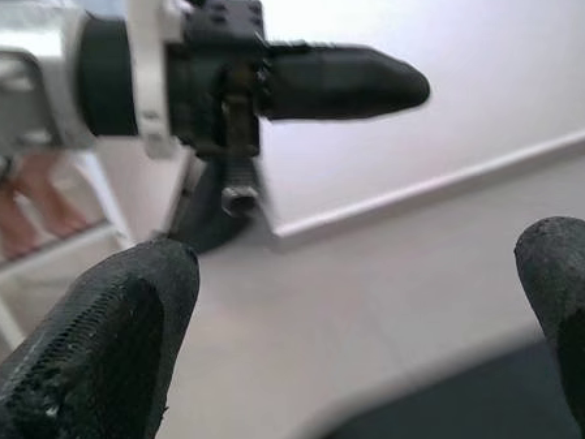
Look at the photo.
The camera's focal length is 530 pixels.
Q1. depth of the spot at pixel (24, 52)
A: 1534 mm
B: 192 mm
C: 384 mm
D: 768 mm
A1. B

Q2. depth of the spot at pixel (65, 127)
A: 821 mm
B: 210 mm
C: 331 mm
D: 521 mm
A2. B

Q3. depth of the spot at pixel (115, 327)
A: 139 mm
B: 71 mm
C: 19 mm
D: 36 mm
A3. B

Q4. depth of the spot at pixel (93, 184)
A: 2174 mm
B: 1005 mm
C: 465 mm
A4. B

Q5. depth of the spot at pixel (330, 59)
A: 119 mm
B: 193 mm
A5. B

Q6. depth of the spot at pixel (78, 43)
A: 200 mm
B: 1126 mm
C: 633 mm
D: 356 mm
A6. A

